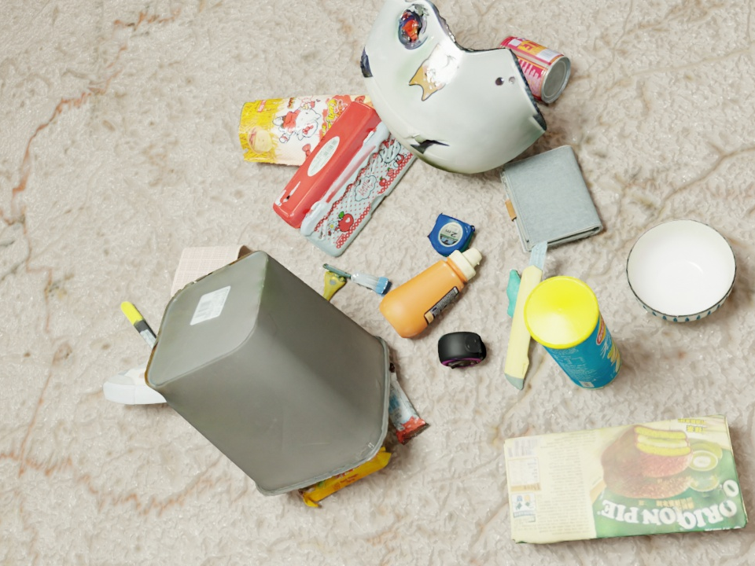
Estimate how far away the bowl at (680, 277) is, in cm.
82.5
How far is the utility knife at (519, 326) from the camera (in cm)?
87.3
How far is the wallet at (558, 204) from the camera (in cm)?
92.8
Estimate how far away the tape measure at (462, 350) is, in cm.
89.1
